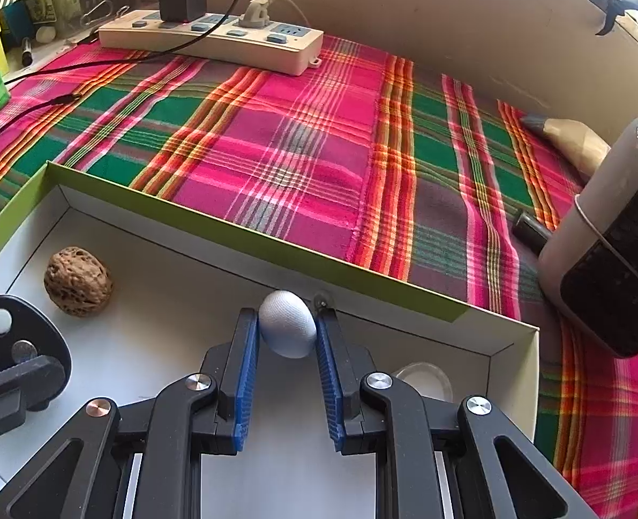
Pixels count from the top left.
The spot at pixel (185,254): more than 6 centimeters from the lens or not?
Yes.

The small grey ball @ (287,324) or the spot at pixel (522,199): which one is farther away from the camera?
The spot at pixel (522,199) is the farther one.

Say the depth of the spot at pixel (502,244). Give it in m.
Roughly 0.186 meters from the viewpoint.

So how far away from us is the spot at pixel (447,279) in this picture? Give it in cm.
16.7 centimeters.

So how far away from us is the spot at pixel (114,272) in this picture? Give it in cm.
Depth: 13.2 centimeters.

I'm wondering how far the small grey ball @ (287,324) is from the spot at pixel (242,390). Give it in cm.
About 3.4 centimeters apart.

